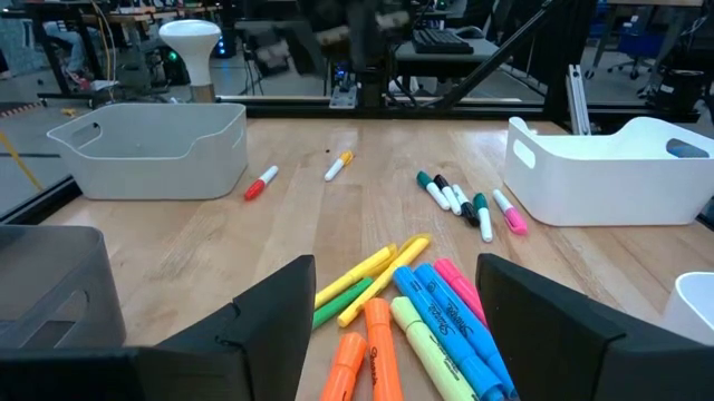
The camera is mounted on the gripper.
[INFO] the light bin located at [156, 145] observed depth (cm): 52.7
[INFO] measured depth of the spot at pixel [447, 218] (cm): 40.6
[INFO] Euclidean the red-capped marker located at [260, 183]–the light bin located at [156, 145] (cm): 19.6
